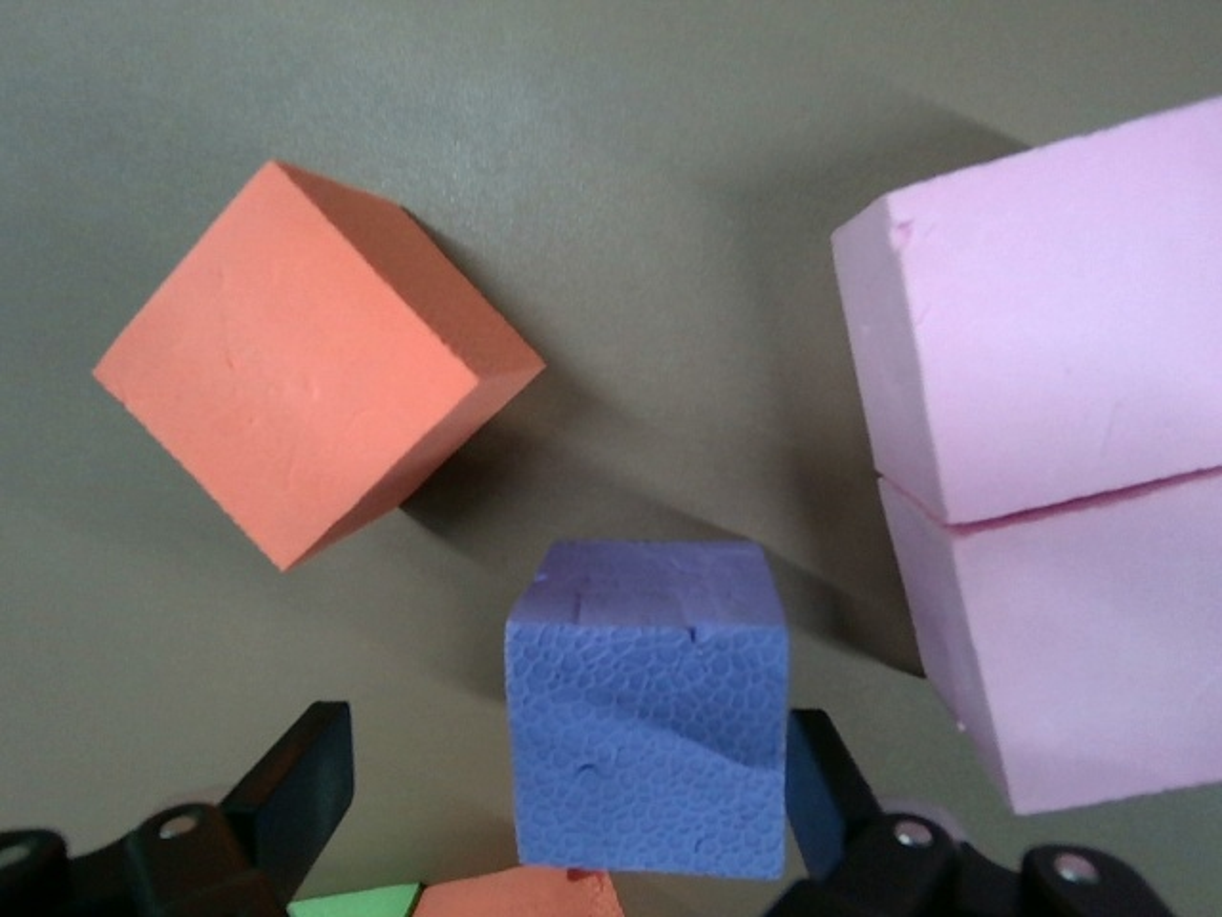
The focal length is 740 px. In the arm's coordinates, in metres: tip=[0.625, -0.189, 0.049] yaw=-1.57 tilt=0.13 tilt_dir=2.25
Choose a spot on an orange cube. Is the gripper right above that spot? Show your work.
Orange cube: pixel (308, 365)
Spot straight below the gripper: (570, 746)
Error right in the image ~ -0.050 m
Error up in the image ~ 0.085 m
Image right, in the arm's axes = (cos(yaw), sin(yaw)) = (cos(-1.57), sin(-1.57)) = (0.001, -1.000)
Image up, in the arm's axes = (-sin(yaw), cos(yaw)) = (1.000, 0.001)
Move = error right * image right + error up * image up = -0.050 * (0.001, -1.000) + 0.085 * (1.000, 0.001) = (0.085, 0.050) m
New position = tip + move = (0.625, -0.189) + (0.085, 0.050) = (0.710, -0.139) m
Length of the move = sqrt(0.085**2 + 0.050**2) = 0.099 m
Lined up (within 0.02 m)? 0.099 >= 0.02, so no
